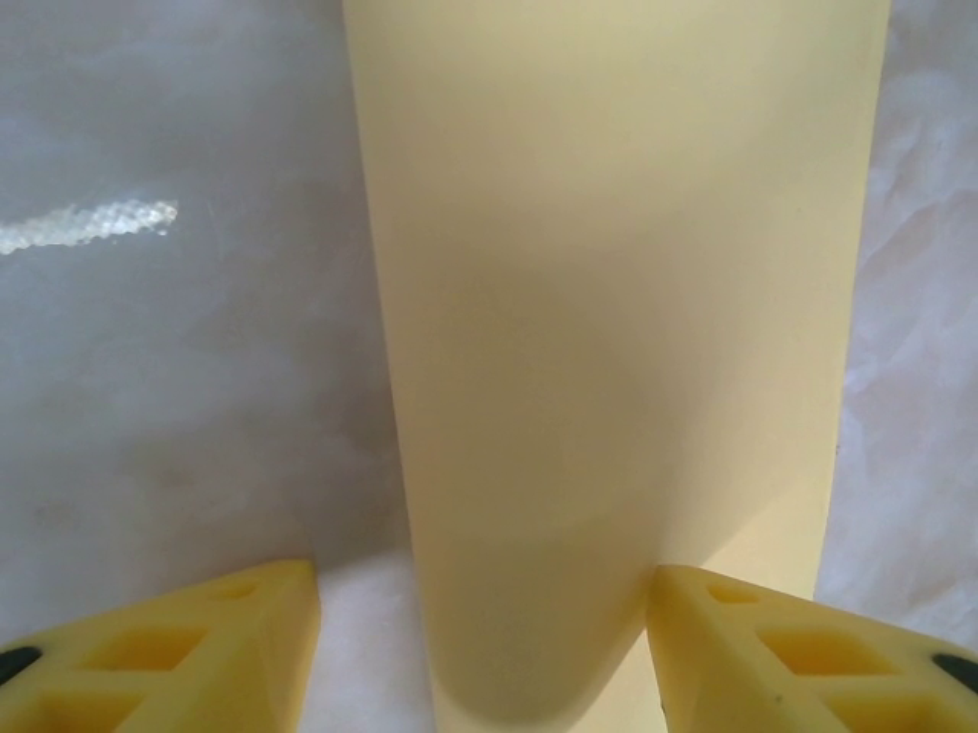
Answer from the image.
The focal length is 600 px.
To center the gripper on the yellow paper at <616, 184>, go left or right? right
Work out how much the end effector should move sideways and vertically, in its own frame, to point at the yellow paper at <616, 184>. right 0.018 metres, up 0.059 metres
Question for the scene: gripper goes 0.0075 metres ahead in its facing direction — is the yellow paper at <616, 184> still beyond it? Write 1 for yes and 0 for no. 1
